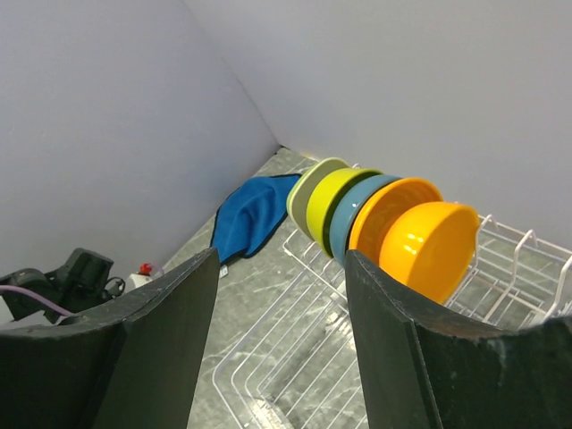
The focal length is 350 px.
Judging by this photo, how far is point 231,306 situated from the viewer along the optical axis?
29.27 inches

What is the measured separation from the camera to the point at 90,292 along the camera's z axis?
614mm

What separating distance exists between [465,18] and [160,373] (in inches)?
15.67

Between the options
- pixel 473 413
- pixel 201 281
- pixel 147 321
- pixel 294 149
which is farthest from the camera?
pixel 294 149

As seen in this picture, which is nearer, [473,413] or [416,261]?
[473,413]

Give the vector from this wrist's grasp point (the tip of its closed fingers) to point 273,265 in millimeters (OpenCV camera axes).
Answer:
(-37, 96, 607)

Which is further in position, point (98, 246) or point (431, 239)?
point (98, 246)

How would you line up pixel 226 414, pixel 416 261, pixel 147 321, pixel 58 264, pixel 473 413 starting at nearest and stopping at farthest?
pixel 473 413, pixel 147 321, pixel 416 261, pixel 226 414, pixel 58 264

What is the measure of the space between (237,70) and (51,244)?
1.994 feet

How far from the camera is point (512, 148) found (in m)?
0.420

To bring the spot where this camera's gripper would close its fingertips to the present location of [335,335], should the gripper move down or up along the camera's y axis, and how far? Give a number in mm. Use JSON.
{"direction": "down", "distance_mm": 188}

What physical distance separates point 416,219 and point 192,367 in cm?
23.6

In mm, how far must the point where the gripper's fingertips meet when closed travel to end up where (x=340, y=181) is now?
229

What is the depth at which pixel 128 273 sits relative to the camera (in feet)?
3.104

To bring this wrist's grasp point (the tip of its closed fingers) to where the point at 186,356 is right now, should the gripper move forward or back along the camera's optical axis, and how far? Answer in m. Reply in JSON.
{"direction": "back", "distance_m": 0.044}

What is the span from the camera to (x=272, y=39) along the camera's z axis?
640 mm

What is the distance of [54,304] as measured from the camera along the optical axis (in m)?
0.567

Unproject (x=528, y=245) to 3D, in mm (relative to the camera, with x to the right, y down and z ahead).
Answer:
(351, 49, 518)

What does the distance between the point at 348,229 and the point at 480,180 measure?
0.286 meters

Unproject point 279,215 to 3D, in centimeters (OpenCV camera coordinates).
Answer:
(-3.2, 0.7, 83.3)

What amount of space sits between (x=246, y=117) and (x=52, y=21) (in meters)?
0.468

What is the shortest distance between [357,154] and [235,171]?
0.418 meters

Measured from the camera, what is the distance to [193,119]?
2.944 ft

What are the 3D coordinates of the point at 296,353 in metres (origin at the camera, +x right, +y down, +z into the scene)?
(0.006, 0.243, 0.604)

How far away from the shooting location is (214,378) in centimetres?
62.9

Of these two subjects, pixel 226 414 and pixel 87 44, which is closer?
pixel 226 414

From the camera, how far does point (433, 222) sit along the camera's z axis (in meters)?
0.287
